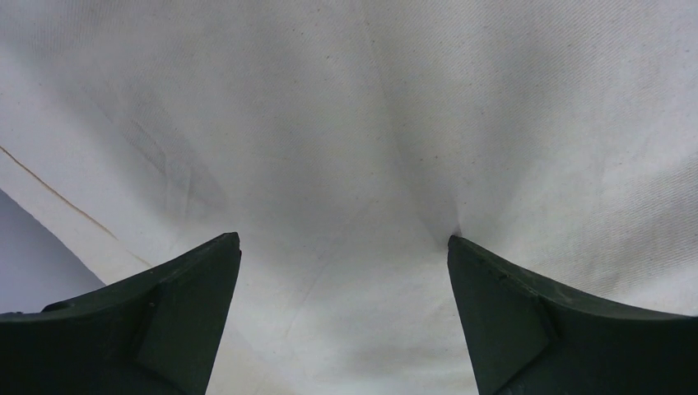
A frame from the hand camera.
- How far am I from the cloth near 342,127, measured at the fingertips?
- 5.1 centimeters
